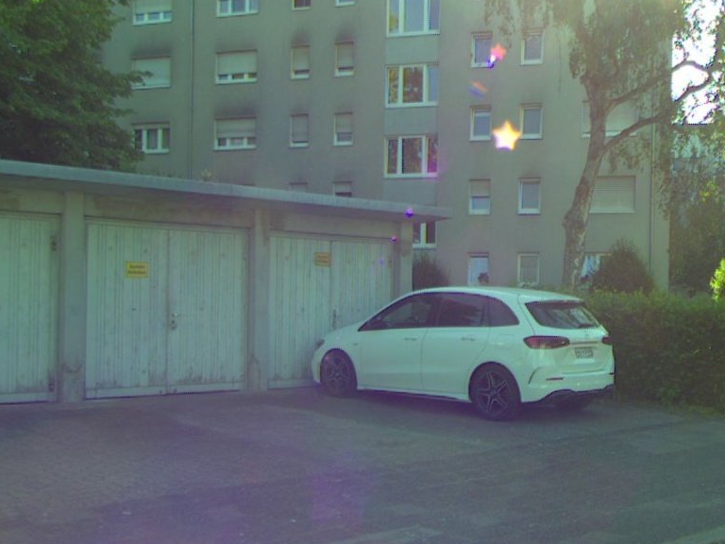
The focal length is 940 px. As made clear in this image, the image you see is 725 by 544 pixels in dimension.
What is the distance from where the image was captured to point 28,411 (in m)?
10.5

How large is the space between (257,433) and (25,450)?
2.28 metres

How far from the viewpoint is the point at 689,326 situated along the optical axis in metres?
12.7

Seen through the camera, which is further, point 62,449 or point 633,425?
point 633,425

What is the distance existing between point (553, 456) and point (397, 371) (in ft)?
12.4

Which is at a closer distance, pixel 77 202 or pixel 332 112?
pixel 77 202

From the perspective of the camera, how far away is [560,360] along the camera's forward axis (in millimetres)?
10773

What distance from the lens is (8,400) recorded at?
11.2 metres

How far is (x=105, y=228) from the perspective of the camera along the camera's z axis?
1205cm

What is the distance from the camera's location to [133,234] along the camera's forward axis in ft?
40.4

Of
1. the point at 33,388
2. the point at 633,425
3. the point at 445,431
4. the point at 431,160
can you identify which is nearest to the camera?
the point at 445,431

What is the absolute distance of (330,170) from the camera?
3702 cm

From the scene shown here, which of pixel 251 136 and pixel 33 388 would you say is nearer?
pixel 33 388

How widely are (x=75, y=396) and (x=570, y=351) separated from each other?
19.8 ft

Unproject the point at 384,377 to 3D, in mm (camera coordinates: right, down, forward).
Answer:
(297, 1348, 12411)

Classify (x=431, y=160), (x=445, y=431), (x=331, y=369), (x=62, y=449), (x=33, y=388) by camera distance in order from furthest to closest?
1. (x=431, y=160)
2. (x=331, y=369)
3. (x=33, y=388)
4. (x=445, y=431)
5. (x=62, y=449)

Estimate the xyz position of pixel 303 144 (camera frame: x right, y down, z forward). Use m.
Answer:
(-2.34, -4.88, 37.43)

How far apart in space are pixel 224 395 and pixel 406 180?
24627 millimetres

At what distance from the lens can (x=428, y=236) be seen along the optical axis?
118 feet

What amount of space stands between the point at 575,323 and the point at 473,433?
222cm

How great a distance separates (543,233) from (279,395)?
2341 cm

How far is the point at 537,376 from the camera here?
10746 mm

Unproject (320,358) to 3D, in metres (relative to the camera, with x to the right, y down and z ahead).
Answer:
(-0.60, 1.19, 13.33)
